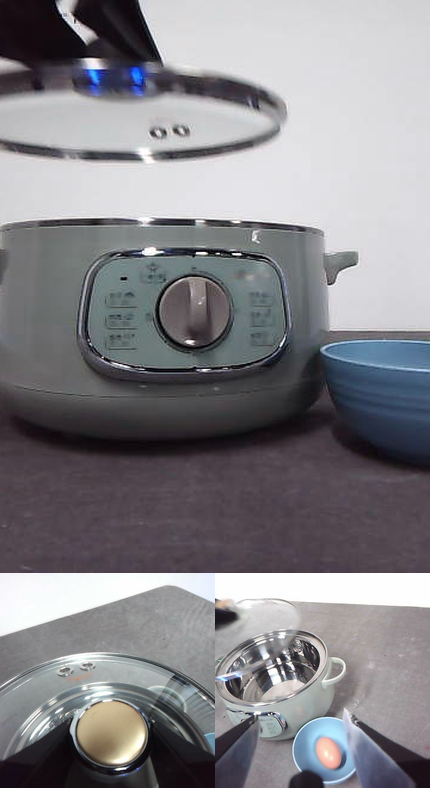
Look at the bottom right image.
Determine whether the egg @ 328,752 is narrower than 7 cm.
Yes.
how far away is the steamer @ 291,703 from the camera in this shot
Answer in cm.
34.8
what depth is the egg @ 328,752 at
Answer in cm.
35.9
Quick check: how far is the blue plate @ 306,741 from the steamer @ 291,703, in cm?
9.1
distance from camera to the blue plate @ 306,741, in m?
0.388
